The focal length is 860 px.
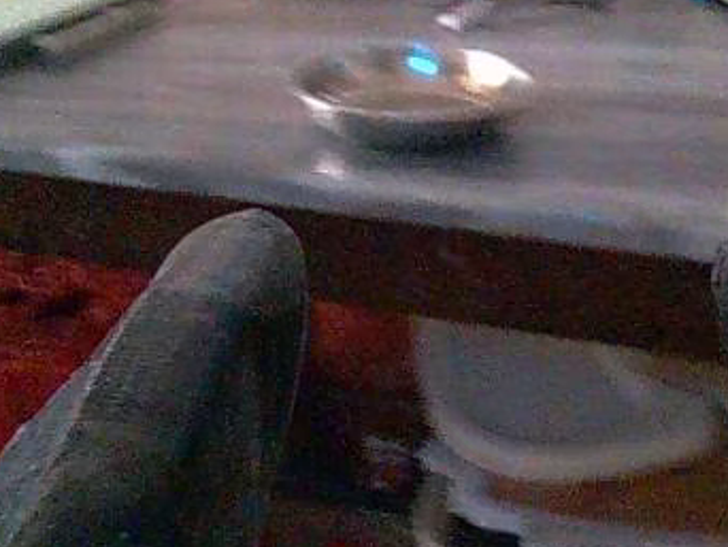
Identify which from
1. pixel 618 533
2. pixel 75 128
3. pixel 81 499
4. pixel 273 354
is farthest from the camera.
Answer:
pixel 618 533

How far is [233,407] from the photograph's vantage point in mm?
71

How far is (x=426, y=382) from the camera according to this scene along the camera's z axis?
89.1cm

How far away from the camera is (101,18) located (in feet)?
2.094

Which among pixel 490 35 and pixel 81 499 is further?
pixel 490 35

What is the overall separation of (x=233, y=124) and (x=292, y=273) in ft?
1.273

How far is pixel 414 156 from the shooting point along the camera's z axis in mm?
423

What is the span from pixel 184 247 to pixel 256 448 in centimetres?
2.4

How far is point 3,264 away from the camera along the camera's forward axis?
836 mm

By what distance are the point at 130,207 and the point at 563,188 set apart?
20.7 cm

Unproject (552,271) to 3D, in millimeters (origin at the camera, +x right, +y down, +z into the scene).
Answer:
(82, -1, 368)

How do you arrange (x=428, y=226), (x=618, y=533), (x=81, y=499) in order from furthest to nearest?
(x=618, y=533)
(x=428, y=226)
(x=81, y=499)

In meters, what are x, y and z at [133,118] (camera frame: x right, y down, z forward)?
(-0.126, -0.086, 0.477)

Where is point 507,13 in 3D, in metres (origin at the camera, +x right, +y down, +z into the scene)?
(0.110, -0.201, 0.642)

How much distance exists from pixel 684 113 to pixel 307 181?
0.707 ft

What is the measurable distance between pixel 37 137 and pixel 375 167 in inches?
7.18

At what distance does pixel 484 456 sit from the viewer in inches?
32.36

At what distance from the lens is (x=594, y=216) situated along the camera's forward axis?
1.198ft

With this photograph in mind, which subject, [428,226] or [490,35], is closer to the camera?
[428,226]

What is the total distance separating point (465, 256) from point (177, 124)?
186mm

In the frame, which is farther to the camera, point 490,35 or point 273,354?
point 490,35

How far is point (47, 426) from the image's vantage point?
66mm

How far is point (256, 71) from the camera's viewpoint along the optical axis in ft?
1.768
